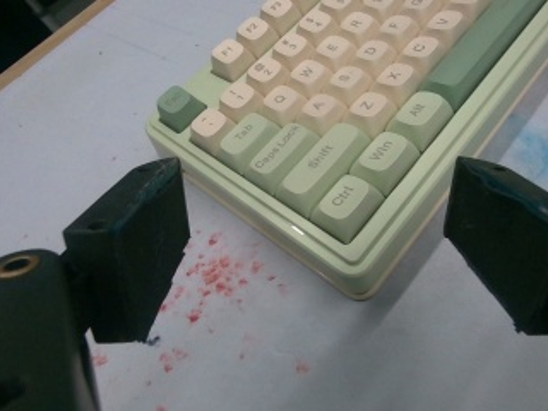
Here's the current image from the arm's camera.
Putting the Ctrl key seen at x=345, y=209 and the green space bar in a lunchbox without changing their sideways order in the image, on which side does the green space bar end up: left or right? right
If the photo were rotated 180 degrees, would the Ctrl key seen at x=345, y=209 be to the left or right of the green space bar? right
